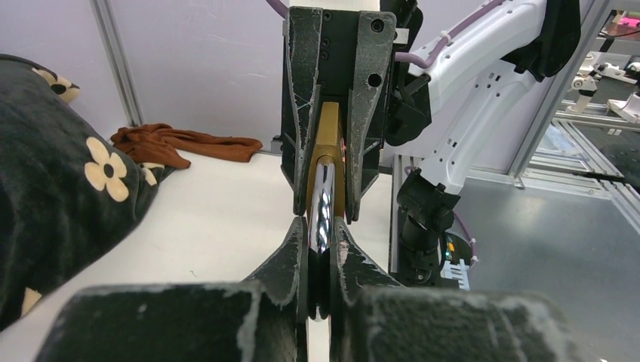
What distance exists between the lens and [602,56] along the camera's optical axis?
1.03 m

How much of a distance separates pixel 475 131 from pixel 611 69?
97.8 centimetres

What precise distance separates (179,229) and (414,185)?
419 mm

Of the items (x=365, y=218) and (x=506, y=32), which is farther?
(x=365, y=218)

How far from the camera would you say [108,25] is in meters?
0.76

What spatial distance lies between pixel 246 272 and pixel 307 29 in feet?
1.40

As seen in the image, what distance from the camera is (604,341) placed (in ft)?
1.55

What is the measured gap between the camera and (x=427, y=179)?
0.50m

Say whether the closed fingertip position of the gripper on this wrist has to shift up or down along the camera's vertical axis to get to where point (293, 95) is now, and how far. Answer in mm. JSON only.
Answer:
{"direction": "up", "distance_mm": 66}

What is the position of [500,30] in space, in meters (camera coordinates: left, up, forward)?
(-0.193, 0.168, 0.356)

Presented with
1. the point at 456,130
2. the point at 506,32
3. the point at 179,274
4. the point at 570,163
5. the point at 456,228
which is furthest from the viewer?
the point at 570,163

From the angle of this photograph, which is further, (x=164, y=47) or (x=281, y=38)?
(x=164, y=47)

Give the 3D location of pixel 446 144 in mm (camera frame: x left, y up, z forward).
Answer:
(-181, 57, 485)

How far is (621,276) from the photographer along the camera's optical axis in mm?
571

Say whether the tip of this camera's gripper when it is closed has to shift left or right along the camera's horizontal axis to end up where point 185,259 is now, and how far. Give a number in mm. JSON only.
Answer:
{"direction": "left", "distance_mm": 230}

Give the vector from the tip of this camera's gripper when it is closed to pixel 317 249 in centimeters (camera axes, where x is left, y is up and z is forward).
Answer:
(0.1, -0.3, -4.5)

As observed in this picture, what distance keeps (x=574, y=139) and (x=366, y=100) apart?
1105 mm

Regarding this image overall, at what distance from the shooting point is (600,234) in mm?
654

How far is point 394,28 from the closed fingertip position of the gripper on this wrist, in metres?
0.12

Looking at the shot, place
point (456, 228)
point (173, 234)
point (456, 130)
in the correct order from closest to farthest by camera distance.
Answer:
point (456, 130) < point (173, 234) < point (456, 228)

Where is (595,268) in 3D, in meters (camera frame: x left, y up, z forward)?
(-0.487, -0.156, 0.582)

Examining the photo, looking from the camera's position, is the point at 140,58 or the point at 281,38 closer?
the point at 281,38

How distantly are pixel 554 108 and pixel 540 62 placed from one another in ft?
1.19

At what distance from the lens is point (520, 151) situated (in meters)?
0.77

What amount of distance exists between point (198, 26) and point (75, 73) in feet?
0.95

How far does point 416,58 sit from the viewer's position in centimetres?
31.6

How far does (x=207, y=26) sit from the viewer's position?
0.73 metres
